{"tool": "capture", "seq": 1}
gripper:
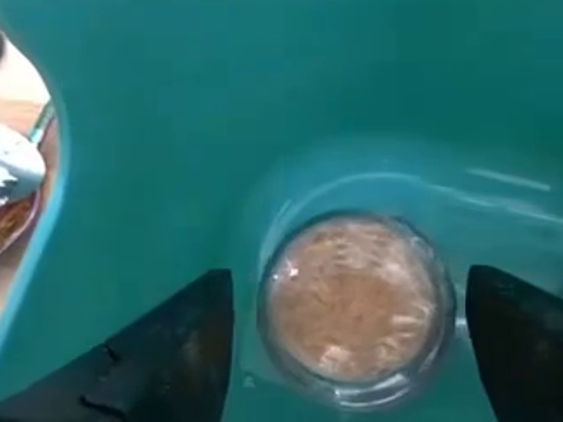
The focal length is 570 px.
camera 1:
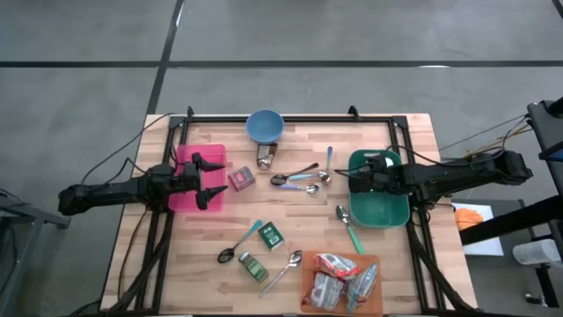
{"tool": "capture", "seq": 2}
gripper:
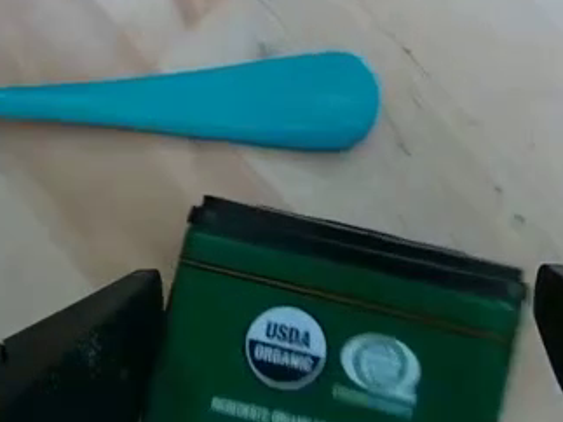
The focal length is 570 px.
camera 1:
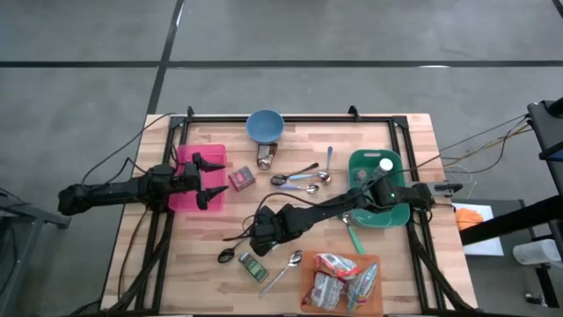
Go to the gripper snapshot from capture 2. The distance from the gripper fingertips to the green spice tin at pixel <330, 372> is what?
0.8 in
